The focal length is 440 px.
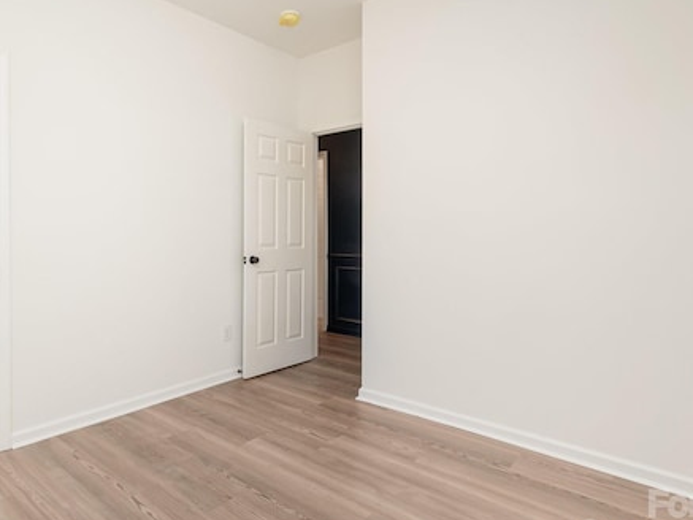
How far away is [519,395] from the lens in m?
2.63

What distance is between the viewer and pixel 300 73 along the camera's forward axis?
4107mm

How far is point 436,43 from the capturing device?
2829 mm

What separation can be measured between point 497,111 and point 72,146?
254 cm

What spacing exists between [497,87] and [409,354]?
5.69ft

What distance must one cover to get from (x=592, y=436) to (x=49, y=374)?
117 inches

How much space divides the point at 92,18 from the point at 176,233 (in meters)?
1.47

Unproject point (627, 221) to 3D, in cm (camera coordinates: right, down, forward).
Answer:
(135, -20, 229)

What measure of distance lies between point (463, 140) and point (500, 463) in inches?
71.3

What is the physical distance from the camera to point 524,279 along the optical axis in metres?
2.60

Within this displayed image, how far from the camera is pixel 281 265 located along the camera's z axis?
382 cm

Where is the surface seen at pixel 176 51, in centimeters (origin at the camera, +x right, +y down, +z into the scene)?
(-125, -152, 307)

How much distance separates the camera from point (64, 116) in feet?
8.09

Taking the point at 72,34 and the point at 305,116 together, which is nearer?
the point at 72,34

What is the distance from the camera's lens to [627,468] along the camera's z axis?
2306 mm

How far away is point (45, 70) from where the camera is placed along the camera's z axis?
237cm

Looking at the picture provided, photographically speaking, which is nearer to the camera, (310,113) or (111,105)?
(111,105)

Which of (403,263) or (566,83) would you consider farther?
(403,263)

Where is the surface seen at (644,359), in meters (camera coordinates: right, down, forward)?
(1.40, 0.47, 2.28)

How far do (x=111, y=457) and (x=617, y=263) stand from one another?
2759 millimetres

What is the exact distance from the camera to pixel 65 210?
2500mm

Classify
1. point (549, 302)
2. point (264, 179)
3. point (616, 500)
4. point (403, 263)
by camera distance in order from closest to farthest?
point (616, 500), point (549, 302), point (403, 263), point (264, 179)

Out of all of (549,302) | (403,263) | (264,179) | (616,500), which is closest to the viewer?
(616,500)
